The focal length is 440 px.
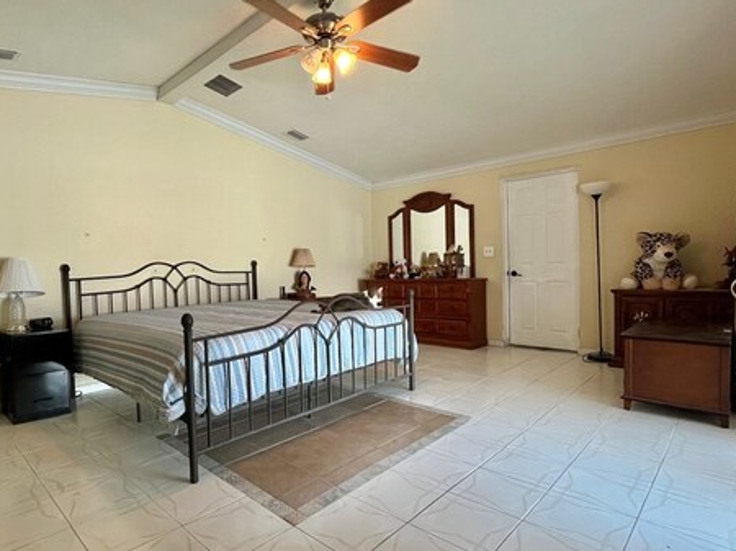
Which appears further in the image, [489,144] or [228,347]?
[489,144]

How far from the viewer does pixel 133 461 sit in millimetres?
2489

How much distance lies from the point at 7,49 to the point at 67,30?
1.81 feet

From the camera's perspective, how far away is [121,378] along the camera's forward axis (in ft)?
9.00

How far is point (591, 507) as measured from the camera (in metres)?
2.22

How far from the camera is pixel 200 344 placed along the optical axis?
238cm

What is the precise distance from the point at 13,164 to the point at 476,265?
536 centimetres

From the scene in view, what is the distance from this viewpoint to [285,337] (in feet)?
9.10

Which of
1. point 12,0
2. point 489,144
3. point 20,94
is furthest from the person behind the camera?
point 489,144

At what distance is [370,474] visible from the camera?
8.01 feet

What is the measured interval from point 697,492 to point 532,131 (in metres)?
3.79

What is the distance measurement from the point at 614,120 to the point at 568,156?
75 centimetres

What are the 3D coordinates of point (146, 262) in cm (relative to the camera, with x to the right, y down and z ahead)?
(-228, -13, 426)

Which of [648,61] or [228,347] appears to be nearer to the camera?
[228,347]

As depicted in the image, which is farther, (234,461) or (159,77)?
(159,77)

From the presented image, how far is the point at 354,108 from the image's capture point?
15.3 ft

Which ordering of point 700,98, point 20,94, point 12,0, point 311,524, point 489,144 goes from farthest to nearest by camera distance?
point 489,144 → point 700,98 → point 20,94 → point 12,0 → point 311,524

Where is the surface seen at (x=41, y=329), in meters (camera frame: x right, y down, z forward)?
(-2.69, 0.44, 3.29)

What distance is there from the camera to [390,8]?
2.40m

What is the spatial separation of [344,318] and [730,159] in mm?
4106

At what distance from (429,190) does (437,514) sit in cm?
509

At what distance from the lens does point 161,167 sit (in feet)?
14.3

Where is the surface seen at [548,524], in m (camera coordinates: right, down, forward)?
(0.78, 1.10, 2.07)
